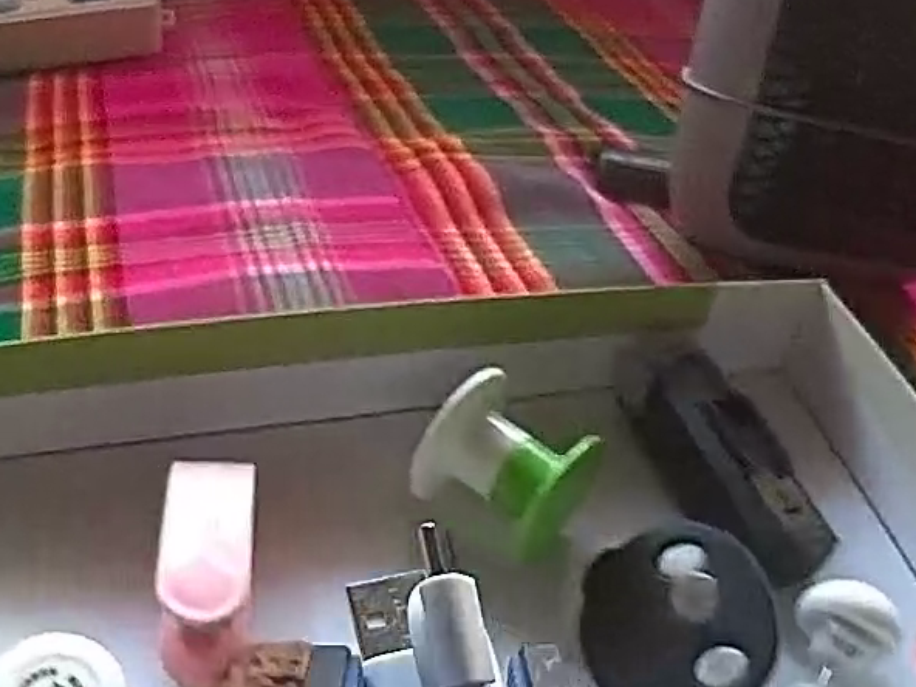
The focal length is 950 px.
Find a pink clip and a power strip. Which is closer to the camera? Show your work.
Pink clip: pixel (203, 542), depth ≈ 17.7 cm
Power strip: pixel (84, 11), depth ≈ 35.0 cm
Compare the depths: 17.7 < 35.0
Closer to the camera: pink clip
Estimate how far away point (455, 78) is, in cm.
39.5
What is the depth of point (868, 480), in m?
0.242
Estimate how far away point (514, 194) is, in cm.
32.6
